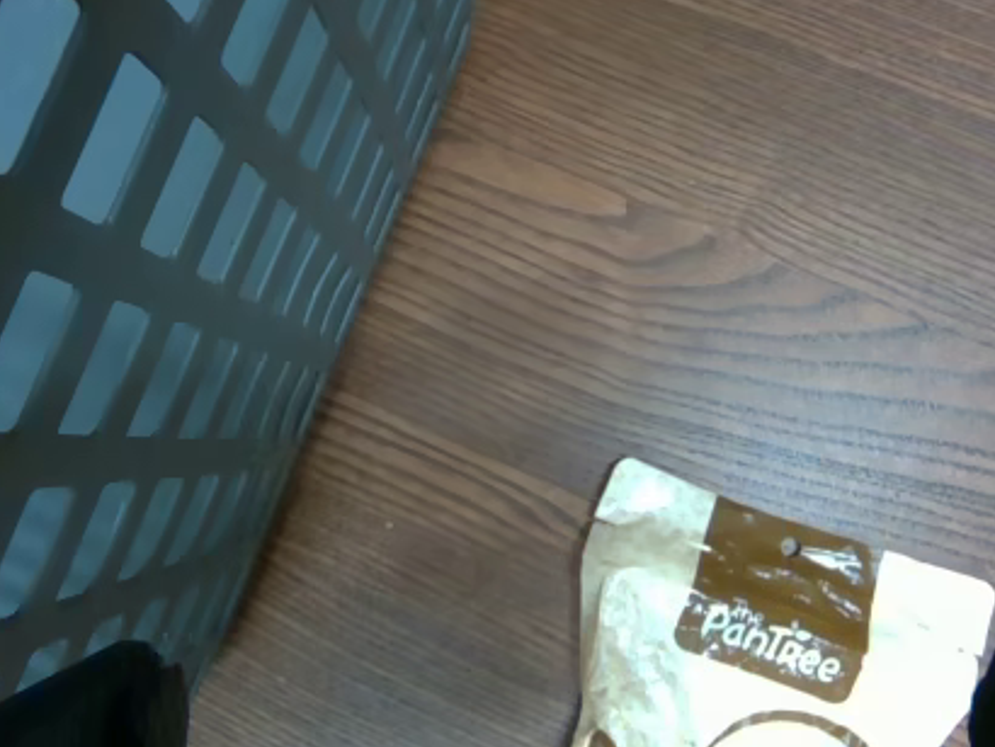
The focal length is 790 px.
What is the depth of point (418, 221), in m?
0.336
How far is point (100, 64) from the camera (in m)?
0.119
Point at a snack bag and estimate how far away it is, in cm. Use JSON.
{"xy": [782, 648], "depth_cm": 29.9}
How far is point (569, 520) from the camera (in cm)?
32.5
